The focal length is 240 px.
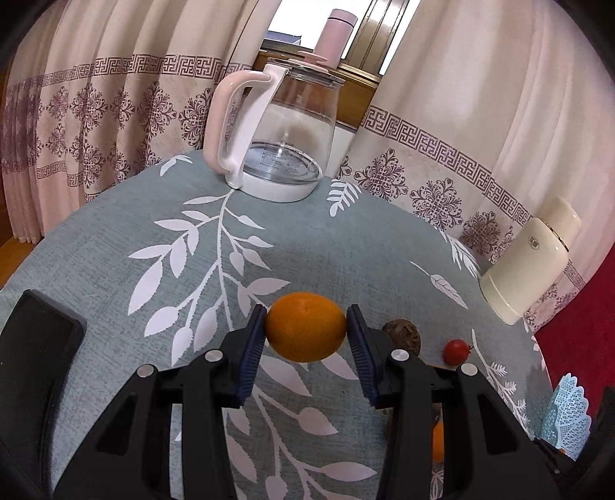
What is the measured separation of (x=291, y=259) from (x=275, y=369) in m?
0.12

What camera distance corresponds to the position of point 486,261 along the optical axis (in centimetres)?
46.9

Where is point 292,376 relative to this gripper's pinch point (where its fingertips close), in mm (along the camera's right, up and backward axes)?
(-9, -51, -17)

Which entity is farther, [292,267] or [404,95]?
[404,95]

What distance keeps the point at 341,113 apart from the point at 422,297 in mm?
408

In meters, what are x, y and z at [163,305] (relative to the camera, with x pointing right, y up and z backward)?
(-0.103, -0.038, -0.146)

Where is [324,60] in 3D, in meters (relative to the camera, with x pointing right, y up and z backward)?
(0.026, 0.249, -0.233)

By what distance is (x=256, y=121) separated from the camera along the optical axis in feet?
0.81

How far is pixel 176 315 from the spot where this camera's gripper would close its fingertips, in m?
0.09

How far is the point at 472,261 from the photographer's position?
41.8 cm

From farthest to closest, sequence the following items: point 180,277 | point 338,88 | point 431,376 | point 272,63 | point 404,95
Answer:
point 404,95
point 338,88
point 272,63
point 180,277
point 431,376

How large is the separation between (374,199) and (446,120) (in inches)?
9.87

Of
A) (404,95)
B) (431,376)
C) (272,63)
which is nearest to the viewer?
(431,376)

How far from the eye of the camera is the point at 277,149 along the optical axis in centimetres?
28.4

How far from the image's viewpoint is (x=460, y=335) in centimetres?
23.3

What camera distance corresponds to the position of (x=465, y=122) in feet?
1.21

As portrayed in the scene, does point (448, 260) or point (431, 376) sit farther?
point (448, 260)

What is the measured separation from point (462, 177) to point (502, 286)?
257 millimetres

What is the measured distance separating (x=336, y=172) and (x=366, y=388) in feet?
1.51

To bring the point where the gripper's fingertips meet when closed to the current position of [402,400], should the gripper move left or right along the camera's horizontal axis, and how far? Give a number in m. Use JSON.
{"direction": "right", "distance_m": 0.028}

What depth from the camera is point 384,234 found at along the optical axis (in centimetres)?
34.6

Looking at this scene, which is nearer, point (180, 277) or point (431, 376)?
point (431, 376)

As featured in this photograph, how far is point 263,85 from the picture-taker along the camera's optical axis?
21.5cm

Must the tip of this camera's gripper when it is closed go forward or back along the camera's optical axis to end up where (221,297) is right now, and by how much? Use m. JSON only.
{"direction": "forward", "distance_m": 0.043}

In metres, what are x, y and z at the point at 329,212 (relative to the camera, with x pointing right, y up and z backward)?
(0.035, 0.057, -0.338)

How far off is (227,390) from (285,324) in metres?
0.04

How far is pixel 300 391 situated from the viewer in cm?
14.0
